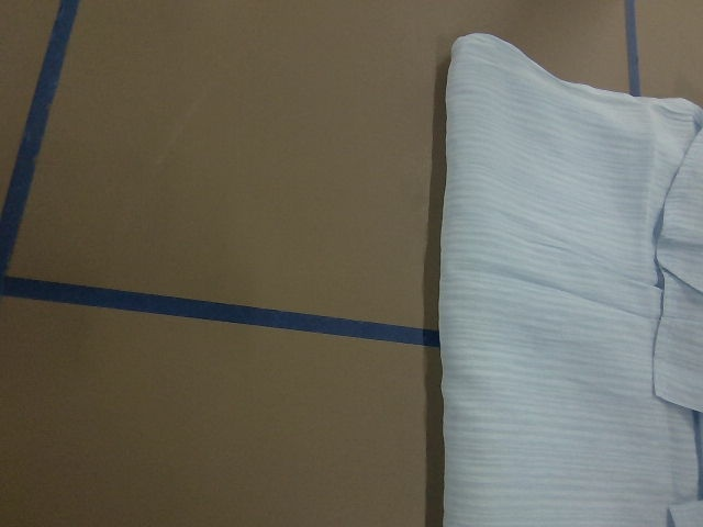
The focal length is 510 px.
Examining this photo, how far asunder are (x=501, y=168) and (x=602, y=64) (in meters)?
0.143

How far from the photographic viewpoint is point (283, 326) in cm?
28.4

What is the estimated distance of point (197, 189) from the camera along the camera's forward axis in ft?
0.947

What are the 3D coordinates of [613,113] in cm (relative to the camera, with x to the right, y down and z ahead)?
(19.2, -11.2, 37.5)

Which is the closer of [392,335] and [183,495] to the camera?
[183,495]

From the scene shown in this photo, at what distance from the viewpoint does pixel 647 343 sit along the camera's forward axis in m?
0.342

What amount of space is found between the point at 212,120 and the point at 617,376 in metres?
0.300

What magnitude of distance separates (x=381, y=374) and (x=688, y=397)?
216 mm

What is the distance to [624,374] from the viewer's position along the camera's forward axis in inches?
13.05

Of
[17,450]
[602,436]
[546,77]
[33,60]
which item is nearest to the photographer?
[17,450]

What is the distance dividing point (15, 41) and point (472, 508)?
36.2 cm

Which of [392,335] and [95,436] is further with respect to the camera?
[392,335]

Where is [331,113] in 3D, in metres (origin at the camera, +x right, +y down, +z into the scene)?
(-0.013, -0.096, 0.320)

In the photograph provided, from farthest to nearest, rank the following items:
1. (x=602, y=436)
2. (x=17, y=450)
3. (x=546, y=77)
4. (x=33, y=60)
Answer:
(x=546, y=77) > (x=602, y=436) > (x=33, y=60) > (x=17, y=450)

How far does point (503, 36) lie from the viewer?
0.372m

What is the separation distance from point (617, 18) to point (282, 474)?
418 millimetres

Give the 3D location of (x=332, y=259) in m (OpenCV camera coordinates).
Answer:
(-0.012, -0.004, 0.300)

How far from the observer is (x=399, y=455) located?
28.6 centimetres

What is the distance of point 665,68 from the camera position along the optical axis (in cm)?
40.7

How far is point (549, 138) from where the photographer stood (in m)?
0.356

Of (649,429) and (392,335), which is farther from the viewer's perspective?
(649,429)

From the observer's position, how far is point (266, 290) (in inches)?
11.26

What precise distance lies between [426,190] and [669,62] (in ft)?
0.828
